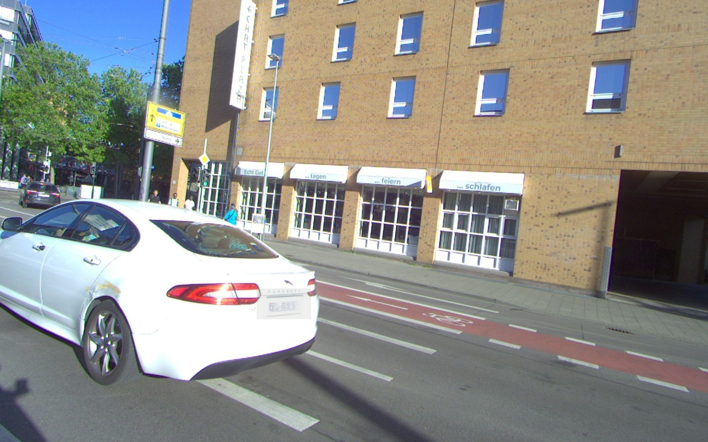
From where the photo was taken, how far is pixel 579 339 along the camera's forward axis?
8049mm

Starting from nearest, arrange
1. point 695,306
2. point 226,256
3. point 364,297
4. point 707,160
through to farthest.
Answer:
point 226,256, point 364,297, point 707,160, point 695,306

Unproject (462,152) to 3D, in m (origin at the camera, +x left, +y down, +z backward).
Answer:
(-4.38, -2.69, -17.04)

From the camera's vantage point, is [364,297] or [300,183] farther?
[300,183]

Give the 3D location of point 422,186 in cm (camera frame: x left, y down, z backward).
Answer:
(-285, -138, -1747)

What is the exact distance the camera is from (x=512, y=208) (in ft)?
52.0

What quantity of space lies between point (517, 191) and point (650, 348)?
8096 mm

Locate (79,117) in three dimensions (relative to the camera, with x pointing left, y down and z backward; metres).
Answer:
(40.49, -14.64, -59.23)

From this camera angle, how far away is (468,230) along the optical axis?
17.0 metres

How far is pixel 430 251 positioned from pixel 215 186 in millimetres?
16890

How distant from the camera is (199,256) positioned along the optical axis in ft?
10.5

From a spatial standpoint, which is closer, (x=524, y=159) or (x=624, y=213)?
(x=524, y=159)

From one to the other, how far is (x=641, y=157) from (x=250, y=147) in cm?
1755

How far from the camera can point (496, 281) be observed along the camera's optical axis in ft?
50.3

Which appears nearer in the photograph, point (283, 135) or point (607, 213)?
point (607, 213)

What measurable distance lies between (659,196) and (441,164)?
1122 centimetres

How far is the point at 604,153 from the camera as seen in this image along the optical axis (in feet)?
48.2

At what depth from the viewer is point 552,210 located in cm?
1536

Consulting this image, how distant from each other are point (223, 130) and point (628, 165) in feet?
64.7

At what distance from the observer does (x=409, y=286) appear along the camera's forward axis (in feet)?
41.7

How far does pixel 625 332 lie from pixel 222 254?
10209mm

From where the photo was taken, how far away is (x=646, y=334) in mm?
9946

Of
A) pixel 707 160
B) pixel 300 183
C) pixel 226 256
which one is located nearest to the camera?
pixel 226 256
